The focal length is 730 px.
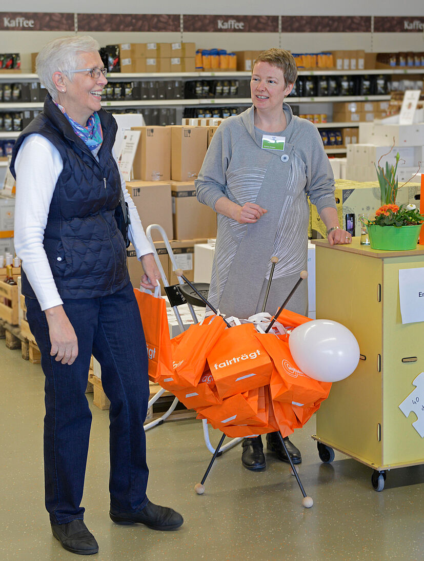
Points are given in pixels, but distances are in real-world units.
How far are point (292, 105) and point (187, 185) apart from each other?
169 inches

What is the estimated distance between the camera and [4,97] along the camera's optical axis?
729 centimetres

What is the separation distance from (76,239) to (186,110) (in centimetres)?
633

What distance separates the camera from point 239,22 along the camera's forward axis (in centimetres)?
892

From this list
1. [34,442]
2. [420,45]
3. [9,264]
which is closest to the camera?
[34,442]

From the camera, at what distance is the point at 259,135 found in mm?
2838

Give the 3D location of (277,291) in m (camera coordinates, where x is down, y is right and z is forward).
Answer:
(0.04, 0.26, 2.89)

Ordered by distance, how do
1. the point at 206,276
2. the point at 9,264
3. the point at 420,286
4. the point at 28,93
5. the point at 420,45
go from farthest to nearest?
the point at 420,45, the point at 28,93, the point at 9,264, the point at 206,276, the point at 420,286

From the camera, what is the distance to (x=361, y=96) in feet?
29.3

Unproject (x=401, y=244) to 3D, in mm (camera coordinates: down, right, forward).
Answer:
(-130, 688, 2648)

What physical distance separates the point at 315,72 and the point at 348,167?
8.37 ft

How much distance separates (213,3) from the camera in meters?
8.77

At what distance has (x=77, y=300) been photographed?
221cm

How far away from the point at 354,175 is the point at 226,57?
2.61m

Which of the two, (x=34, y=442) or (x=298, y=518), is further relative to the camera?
(x=34, y=442)

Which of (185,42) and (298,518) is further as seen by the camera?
(185,42)

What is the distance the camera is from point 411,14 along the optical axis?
971 cm

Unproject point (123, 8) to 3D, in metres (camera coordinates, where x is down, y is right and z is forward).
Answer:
(-3.10, -1.01, 8.34)

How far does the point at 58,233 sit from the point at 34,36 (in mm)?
6407

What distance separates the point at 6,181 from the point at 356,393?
4.17 m

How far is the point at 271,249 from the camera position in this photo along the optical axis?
284 centimetres

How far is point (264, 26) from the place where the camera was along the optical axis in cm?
905
